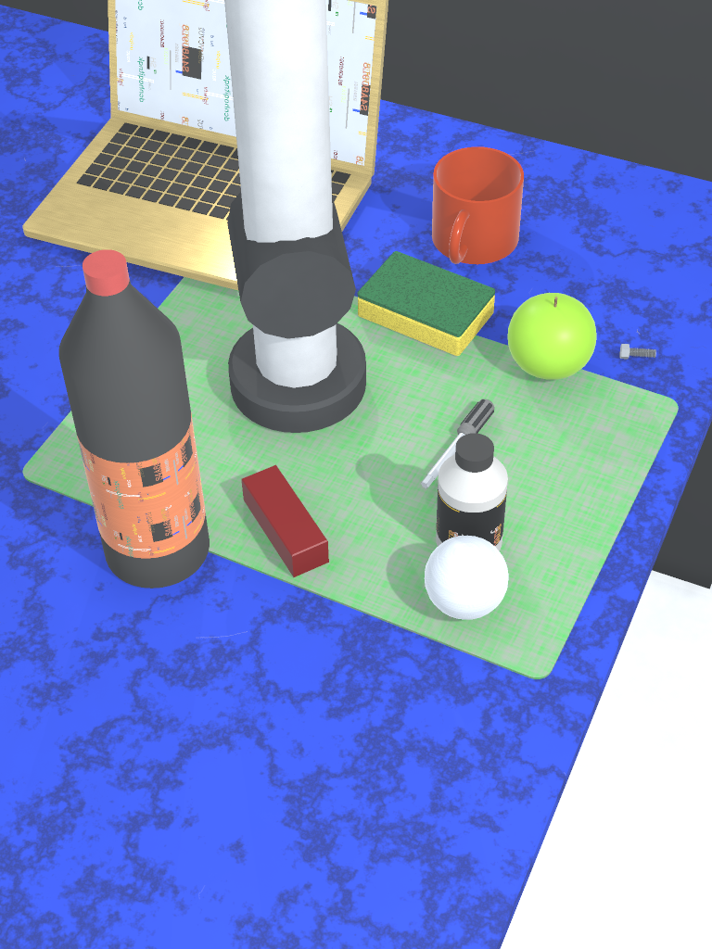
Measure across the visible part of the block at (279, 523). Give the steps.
True size ≈ 4.0 cm
Opposite edges: (265, 533), (304, 507)
Apparent size = sqrt((304 - 265)^2 + (533 - 507)^2) = 47 px
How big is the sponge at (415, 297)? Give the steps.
True size ≈ 11.7 cm
Opposite edges: (369, 279), (482, 325)
Apparent size = sqrt((482 - 369)^2 + (325 - 279)^2) = 122 px
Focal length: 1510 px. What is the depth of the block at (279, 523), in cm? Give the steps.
Depth = focal length * true size / apparent size = 1510 * 4.0 / 47 = 128.5 cm
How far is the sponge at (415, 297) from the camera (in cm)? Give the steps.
Depth = focal length * true size / apparent size = 1510 * 11.7 / 122 = 144.8 cm
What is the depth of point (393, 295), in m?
1.420
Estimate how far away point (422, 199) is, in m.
1.565
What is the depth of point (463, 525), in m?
1.210
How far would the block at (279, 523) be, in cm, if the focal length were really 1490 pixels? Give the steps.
Depth = focal length * true size / apparent size = 1490 * 4.0 / 47 = 126.8 cm
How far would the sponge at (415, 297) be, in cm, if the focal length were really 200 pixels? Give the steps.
Depth = focal length * true size / apparent size = 200 * 11.7 / 122 = 19.2 cm
